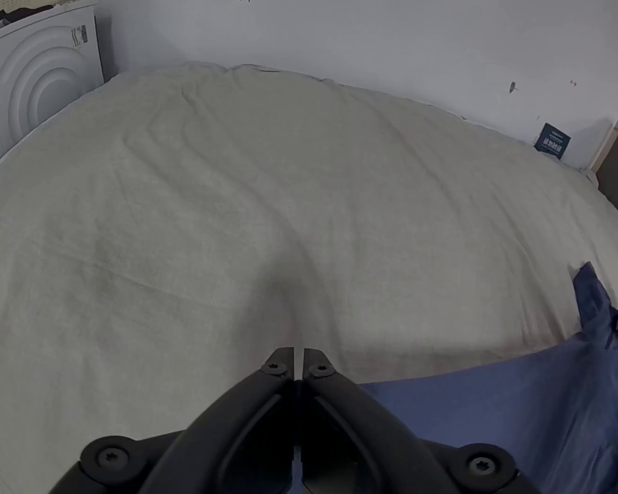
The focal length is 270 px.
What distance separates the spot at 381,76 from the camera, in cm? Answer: about 75.3 cm
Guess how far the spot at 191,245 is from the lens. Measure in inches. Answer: about 10.1 in
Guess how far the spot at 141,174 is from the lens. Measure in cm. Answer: about 31.3 cm
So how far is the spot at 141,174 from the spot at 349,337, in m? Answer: about 0.333 m
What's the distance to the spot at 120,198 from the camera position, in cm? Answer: about 28.3 cm
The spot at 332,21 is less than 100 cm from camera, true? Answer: yes
